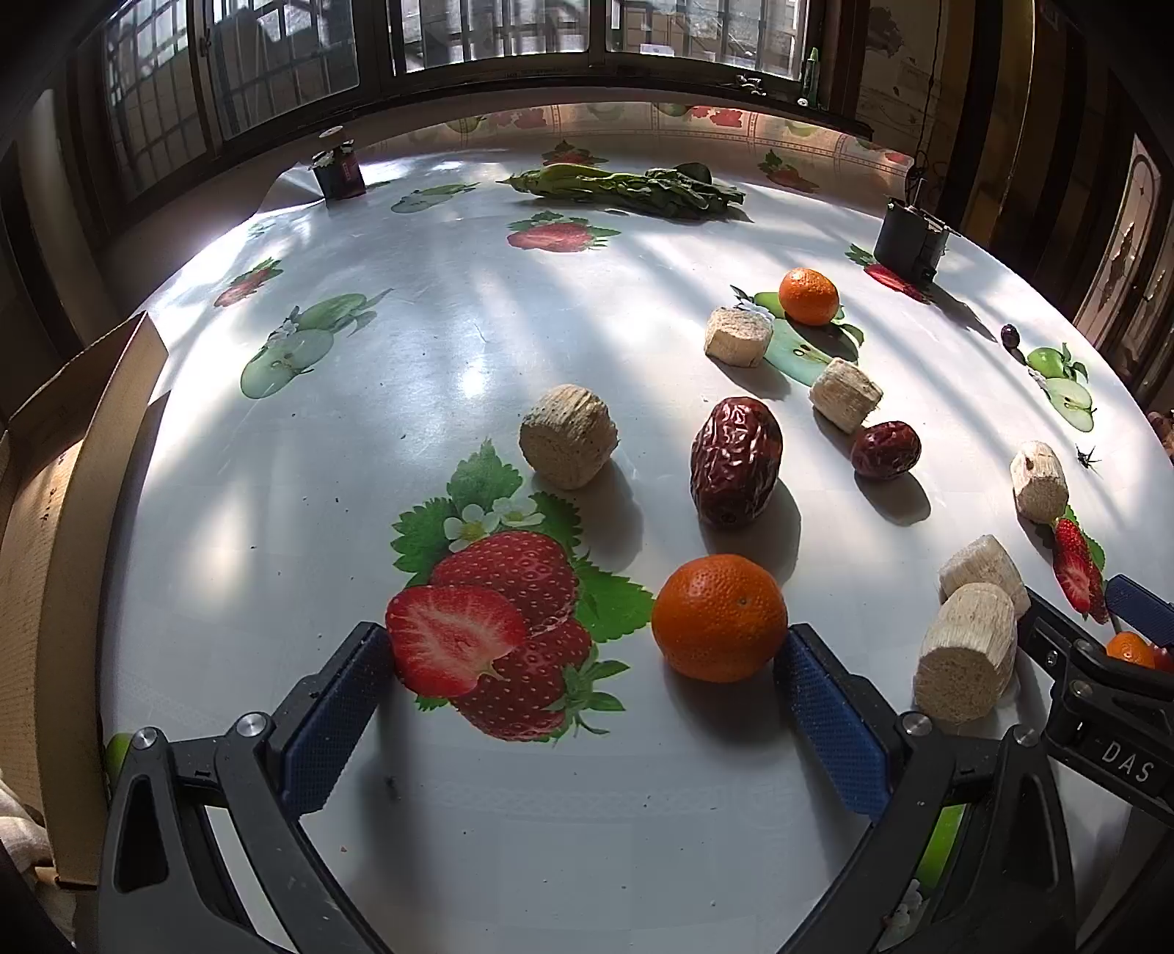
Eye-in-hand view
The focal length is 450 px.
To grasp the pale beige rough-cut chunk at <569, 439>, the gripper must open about 1.0 inches.
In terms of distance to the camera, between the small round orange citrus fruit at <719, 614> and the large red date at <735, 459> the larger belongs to the large red date.
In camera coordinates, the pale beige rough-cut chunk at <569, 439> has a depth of 4.8 inches.
